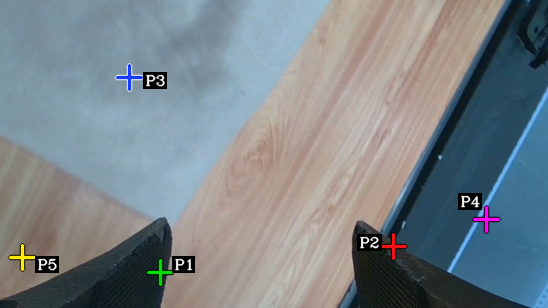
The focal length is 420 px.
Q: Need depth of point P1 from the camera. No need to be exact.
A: 13 cm.
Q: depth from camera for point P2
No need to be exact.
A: 12 cm.
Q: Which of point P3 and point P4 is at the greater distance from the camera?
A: Point P4.
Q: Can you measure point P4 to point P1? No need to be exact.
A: 45 cm.
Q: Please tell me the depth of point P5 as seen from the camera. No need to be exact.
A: 21 cm.
